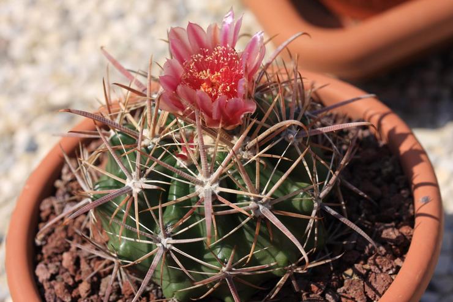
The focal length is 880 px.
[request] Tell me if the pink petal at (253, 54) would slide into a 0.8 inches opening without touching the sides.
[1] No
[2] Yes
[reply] [2] Yes
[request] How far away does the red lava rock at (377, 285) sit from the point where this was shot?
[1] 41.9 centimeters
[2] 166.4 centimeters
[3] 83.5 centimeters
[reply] [1] 41.9 centimeters
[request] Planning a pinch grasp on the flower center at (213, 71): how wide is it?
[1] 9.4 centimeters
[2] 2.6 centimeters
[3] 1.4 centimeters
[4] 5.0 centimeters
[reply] [2] 2.6 centimeters
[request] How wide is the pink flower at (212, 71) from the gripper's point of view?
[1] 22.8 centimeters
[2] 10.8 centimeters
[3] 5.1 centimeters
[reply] [3] 5.1 centimeters
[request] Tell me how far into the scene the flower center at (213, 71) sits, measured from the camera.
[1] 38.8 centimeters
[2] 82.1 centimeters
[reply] [1] 38.8 centimeters
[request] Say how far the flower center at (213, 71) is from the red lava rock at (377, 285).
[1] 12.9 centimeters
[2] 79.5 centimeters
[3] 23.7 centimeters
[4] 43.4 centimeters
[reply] [1] 12.9 centimeters
